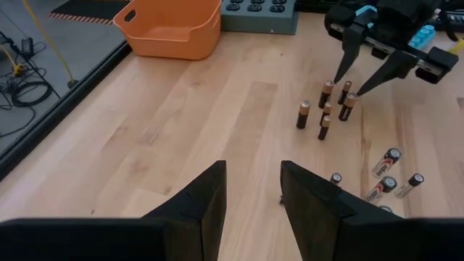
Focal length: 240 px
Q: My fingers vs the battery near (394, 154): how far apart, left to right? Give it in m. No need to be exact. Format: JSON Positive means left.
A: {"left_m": -0.17}
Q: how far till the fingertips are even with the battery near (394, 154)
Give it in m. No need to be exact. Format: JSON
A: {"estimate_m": 0.14}
